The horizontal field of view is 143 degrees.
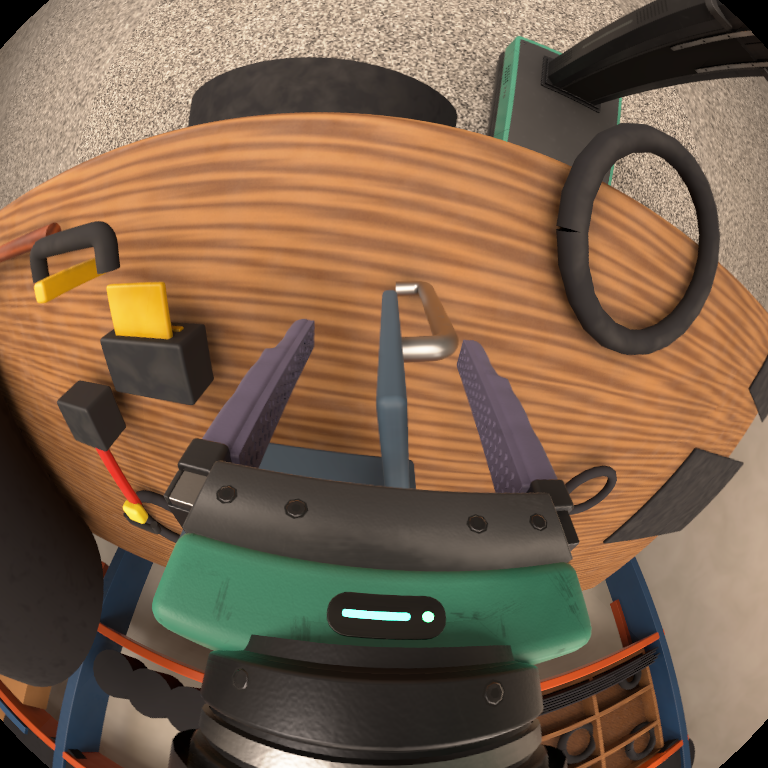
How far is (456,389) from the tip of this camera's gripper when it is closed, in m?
0.250

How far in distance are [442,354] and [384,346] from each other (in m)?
0.048

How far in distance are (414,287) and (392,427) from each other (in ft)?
0.703

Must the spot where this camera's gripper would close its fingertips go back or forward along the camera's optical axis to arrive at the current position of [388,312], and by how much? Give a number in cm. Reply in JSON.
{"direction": "forward", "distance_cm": 2.3}

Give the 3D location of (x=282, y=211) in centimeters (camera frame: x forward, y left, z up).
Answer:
(27.6, 10.7, 18.2)

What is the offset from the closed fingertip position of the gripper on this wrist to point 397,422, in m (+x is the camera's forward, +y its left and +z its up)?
(-0.050, -0.003, -0.037)

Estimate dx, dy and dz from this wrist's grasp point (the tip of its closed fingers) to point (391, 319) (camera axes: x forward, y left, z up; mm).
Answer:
(12, -2, 15)

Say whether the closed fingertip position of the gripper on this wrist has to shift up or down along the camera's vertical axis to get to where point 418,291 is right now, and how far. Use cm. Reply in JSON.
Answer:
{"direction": "up", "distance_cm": 6.9}

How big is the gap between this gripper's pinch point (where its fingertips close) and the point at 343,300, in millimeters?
187

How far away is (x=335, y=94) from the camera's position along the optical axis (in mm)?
436

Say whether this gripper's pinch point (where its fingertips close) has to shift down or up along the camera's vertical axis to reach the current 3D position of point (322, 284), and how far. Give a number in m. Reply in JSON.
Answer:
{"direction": "up", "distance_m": 0.087}

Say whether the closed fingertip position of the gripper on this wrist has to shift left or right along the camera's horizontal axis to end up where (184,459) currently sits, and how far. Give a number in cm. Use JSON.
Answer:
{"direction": "left", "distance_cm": 5.5}

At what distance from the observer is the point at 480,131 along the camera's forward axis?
774 millimetres

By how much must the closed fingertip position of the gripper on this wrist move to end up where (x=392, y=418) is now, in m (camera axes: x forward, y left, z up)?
(-0.051, -0.001, -0.036)

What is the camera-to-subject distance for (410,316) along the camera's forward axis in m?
0.343

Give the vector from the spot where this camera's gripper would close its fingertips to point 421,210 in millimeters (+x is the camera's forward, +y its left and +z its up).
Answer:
(111, -36, 154)

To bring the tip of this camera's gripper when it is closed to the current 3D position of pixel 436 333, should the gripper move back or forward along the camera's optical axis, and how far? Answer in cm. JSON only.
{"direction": "forward", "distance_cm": 2.9}

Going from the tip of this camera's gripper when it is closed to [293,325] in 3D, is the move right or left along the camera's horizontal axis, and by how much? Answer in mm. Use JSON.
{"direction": "left", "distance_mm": 49}

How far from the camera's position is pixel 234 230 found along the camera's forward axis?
0.933 feet
